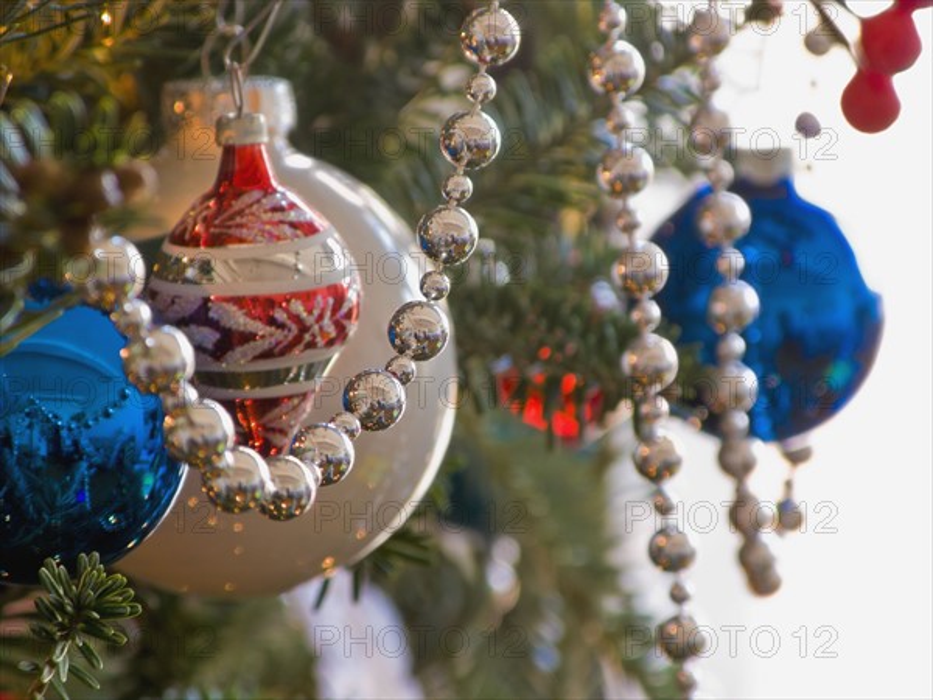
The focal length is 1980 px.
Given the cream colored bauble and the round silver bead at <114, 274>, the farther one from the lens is the cream colored bauble.
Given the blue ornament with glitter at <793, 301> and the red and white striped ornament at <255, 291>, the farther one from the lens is the blue ornament with glitter.
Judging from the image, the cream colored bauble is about 4 inches long.
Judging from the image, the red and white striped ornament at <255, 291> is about 2 inches long.
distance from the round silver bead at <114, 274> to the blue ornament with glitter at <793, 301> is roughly 7 inches
